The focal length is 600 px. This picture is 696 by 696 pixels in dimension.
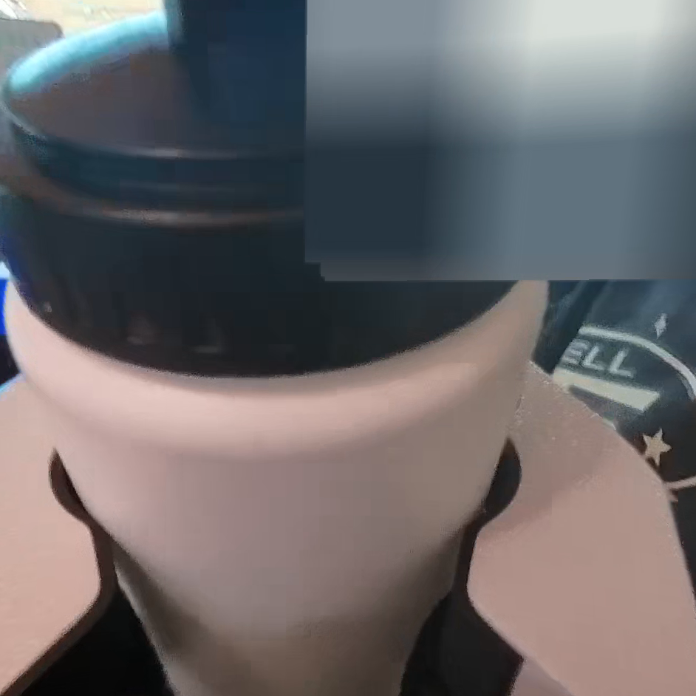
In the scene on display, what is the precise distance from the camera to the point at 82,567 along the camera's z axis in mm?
70

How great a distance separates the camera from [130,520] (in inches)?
2.72

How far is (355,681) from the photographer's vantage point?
0.09 m

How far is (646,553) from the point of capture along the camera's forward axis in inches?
3.12

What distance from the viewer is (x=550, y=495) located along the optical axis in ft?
0.29

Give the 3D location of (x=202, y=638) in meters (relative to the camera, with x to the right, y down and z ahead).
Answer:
(-0.022, 0.043, 0.082)

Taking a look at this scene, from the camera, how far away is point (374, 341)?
2.20 inches

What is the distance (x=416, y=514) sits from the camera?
0.232 feet

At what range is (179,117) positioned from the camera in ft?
0.17

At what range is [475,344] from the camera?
6.3 centimetres
